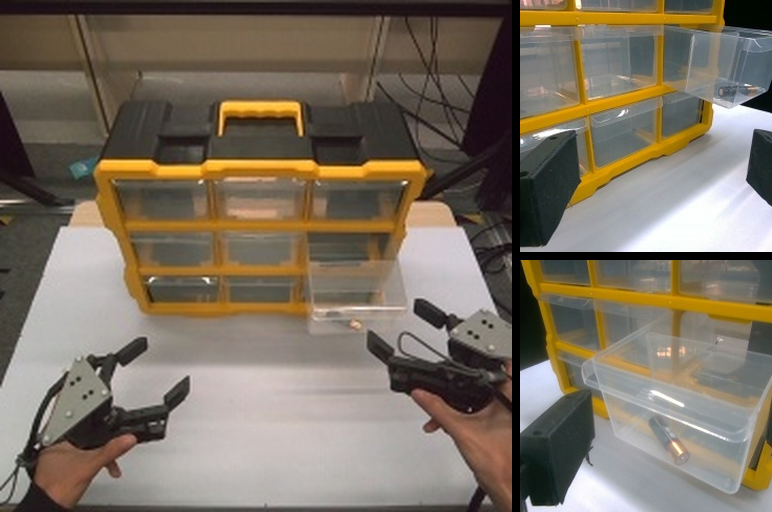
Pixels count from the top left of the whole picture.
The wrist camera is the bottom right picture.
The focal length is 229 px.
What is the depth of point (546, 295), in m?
0.350
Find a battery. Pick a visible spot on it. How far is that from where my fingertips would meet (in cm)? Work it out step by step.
Where the fingertips would meet: pixel (677, 399), depth ≈ 11.2 cm
Battery: pixel (669, 440), depth ≈ 16.2 cm
Forward = object depth - fingertip depth = 16.2 - 11.2 = 5.0 cm
Right of the fingertips ≈ -0.1 cm
Down from the fingertips ≈ 3.2 cm
Total distance = sqrt(forward^2 + right^2 + down^2) = sqrt(5.0^2 + (-0.1)^2 + 3.2^2) = 5.9 cm
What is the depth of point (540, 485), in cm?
6.7
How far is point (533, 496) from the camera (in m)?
0.068
